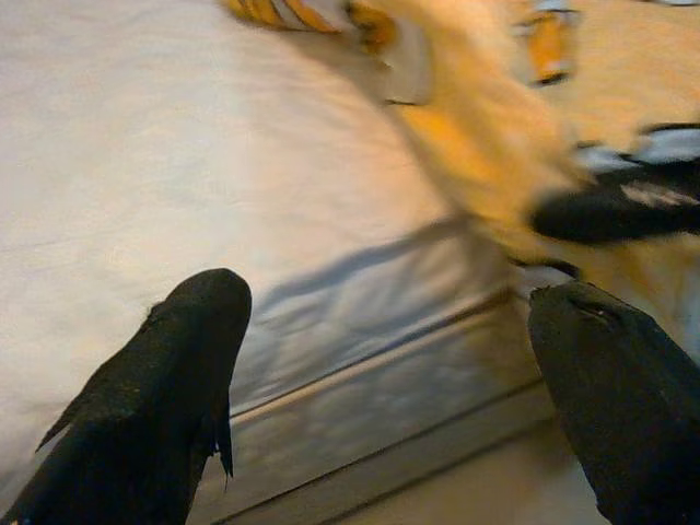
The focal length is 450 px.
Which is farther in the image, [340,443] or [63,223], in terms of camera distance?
[340,443]

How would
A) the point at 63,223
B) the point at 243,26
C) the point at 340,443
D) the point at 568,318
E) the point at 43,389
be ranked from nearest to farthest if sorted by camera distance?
the point at 568,318 < the point at 43,389 < the point at 63,223 < the point at 340,443 < the point at 243,26

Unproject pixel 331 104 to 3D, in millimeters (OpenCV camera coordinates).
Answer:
(-22, -171, 474)

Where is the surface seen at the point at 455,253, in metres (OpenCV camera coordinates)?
(0.088, -0.011, 0.387)

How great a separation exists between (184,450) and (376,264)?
1.005ft

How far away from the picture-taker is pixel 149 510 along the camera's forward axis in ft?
0.205

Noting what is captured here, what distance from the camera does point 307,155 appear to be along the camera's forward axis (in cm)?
43.3

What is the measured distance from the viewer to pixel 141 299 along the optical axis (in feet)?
1.187

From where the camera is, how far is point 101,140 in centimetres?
48.9

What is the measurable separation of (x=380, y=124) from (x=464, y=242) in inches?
5.92

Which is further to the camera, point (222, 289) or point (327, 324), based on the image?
point (327, 324)

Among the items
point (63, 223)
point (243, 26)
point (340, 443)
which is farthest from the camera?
point (243, 26)

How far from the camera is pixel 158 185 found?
1.424 feet

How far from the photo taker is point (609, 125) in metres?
0.384

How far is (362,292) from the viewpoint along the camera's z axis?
1.223ft

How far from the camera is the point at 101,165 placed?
0.464 m

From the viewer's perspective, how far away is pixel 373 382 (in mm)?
435

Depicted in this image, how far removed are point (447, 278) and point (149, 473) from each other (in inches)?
13.76

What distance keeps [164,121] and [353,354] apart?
33.1cm

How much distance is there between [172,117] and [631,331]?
1.711 ft

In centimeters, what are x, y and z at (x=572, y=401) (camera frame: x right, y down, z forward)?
(3.9, 2.4, 8.0)

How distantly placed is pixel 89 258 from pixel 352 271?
0.230 meters

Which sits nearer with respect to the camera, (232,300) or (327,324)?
(232,300)
